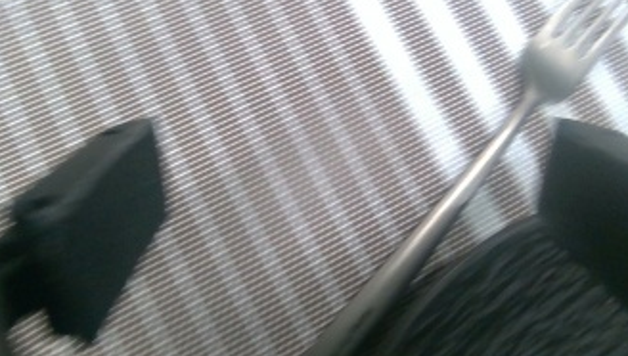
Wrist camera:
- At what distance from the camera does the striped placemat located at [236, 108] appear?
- 13.5 cm
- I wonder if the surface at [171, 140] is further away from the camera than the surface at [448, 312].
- yes
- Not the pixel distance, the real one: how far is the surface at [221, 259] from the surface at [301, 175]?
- 3.6 cm
